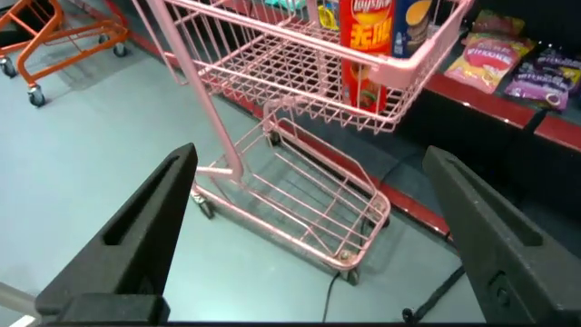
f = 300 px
- Estimate the real-world distance between the surface at [283, 237] and the surface at [366, 154]. Measure in metres.
- approx 0.436 m
- Give the depth of the surface at [369, 17] relative to the camera. Measure in metres.
- I'd say 0.335 m.
- Work out how far the surface at [283, 237] is from the camera's viewpoint. Measure in metres.
- The depth is 0.859 m.
- depth of the surface at [262, 243]
Measure in metres.
- Somewhere near 0.977 m.
